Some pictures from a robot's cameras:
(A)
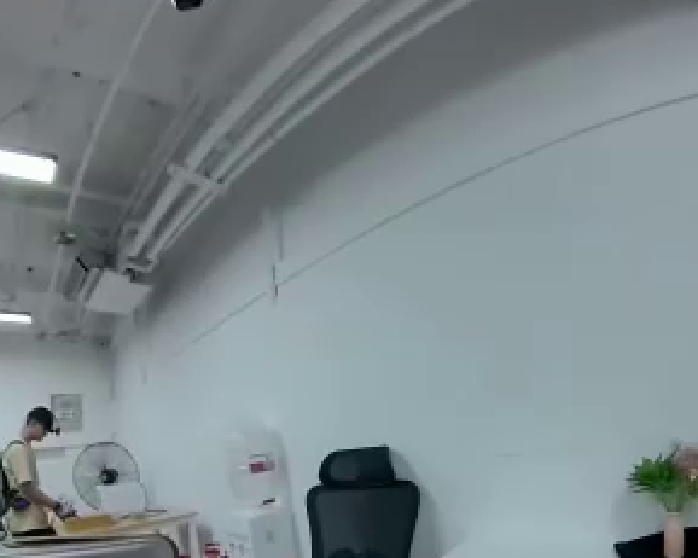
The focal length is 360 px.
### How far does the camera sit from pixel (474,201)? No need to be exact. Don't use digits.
five feet

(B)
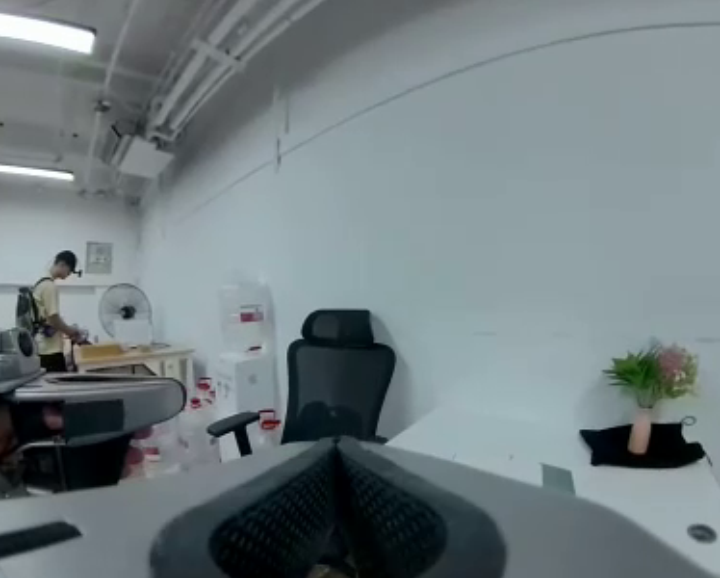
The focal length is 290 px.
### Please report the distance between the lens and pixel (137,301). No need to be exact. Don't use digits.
eleven feet

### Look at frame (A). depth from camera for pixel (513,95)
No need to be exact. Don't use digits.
five feet

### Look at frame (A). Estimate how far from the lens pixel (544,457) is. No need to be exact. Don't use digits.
three feet

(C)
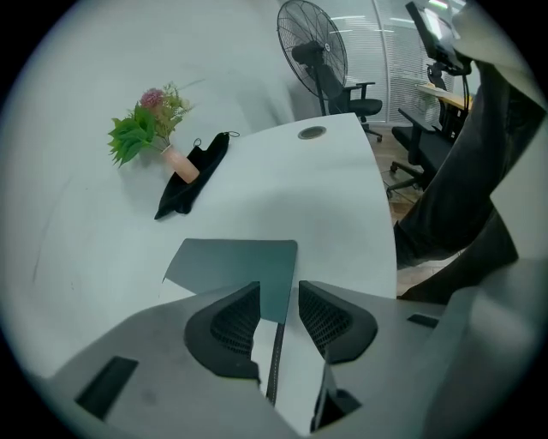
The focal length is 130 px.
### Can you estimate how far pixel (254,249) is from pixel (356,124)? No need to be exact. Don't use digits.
one foot

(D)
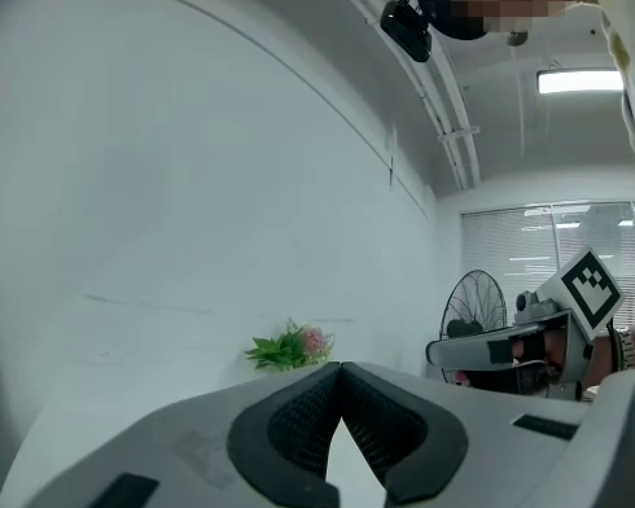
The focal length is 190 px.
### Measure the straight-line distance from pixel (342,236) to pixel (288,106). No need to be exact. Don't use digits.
two feet

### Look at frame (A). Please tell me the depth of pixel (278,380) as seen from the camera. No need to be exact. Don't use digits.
seven feet

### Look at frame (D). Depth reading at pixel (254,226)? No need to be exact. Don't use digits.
two feet

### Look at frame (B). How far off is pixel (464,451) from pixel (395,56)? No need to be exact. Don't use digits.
six feet

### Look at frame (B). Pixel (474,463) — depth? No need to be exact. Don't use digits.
two feet

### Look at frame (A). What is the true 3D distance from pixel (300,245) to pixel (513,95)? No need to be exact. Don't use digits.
four feet

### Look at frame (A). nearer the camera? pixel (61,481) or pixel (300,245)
pixel (300,245)

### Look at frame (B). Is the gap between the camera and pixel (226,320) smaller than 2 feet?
no

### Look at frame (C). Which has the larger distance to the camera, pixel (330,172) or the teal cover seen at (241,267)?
pixel (330,172)

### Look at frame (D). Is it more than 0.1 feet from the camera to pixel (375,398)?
yes

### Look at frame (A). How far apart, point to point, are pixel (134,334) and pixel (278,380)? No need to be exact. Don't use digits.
ten feet

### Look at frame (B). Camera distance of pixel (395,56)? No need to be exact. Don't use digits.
four feet

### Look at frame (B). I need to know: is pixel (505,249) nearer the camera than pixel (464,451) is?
no

